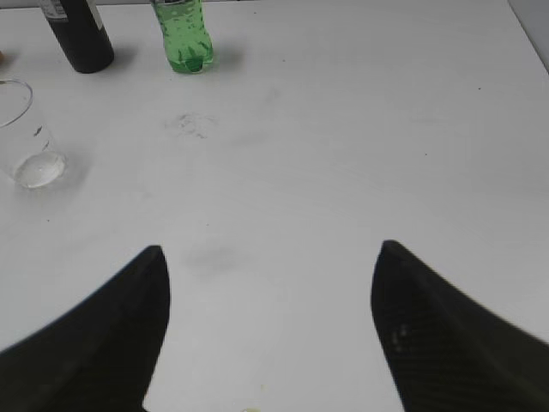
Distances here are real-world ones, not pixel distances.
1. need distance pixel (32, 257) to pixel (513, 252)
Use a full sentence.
The Euclidean distance from pixel (32, 257) to pixel (513, 252) measures 42.7 centimeters.
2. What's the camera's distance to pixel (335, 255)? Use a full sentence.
Pixel (335, 255) has a depth from the camera of 37.0 centimeters.
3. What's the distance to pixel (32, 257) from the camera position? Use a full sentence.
Pixel (32, 257) appears at a camera distance of 39.1 centimeters.
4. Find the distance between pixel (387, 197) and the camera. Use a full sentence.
Pixel (387, 197) is at a depth of 40.4 centimeters.
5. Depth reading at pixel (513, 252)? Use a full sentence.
Pixel (513, 252) lies at roughly 36.0 centimeters from the camera.
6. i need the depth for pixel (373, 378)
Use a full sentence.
In camera coordinates, pixel (373, 378) has a depth of 30.7 centimeters.
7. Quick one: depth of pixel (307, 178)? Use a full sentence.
The distance between the lens and pixel (307, 178) is 42.5 centimeters.
